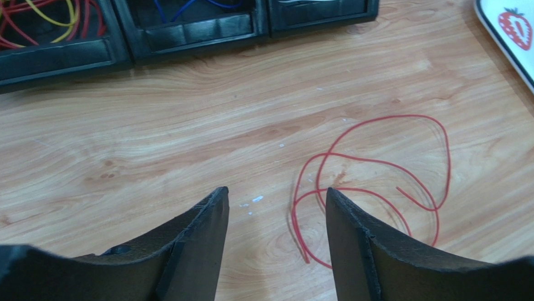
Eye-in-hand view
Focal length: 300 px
To get my fingers lined up with the black bin near (167,33), which way and how far do I move sideways? [millimeters]
left 92

In the direction the gripper is pointing, how far off is the black bin near (167,33)? [millimeters] Leave out the unit.
154

From the jaws, how far left or right is the strawberry-print tray near (520,16)? [millimeters]
right 311

How much farther forward along the approach axis is the strawberry-print tray near (520,16) than the fingertips? [millimeters] Leave out the unit.
306

